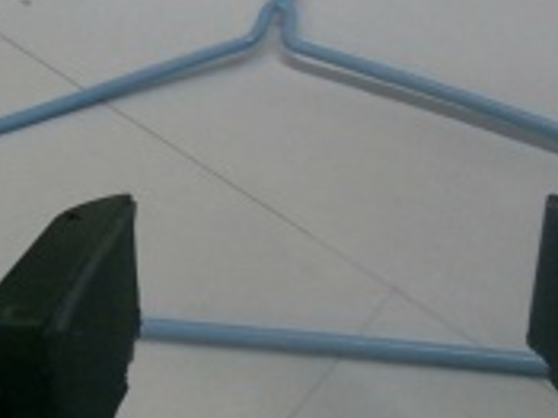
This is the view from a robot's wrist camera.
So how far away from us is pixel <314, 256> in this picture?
18.2 cm

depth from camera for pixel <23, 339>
6.8 cm

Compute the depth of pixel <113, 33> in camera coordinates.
24.1 cm

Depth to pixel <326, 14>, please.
23.0 cm

